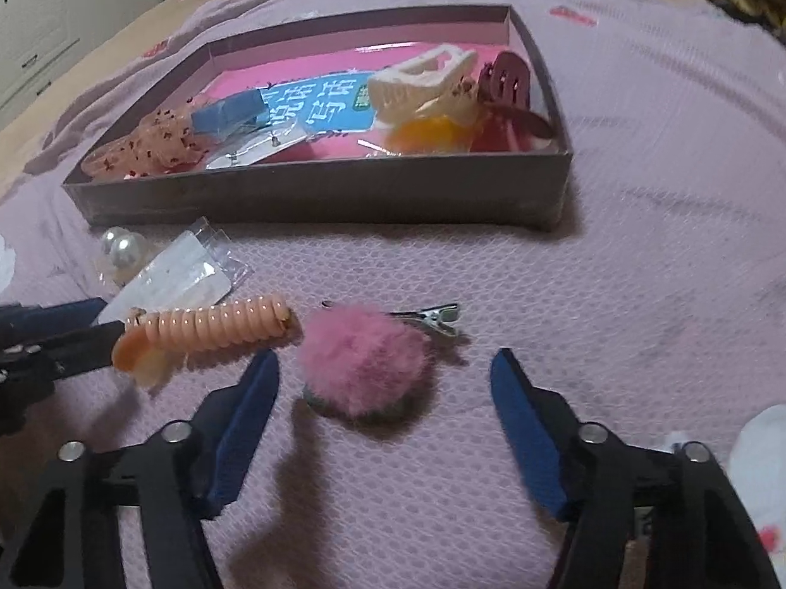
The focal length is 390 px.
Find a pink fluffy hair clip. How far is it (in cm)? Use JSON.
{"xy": [365, 360], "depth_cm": 11.0}
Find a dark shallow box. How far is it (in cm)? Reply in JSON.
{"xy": [499, 189], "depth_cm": 14.8}
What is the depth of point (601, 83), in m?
0.224
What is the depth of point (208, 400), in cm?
8.7
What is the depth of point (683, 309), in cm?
11.8
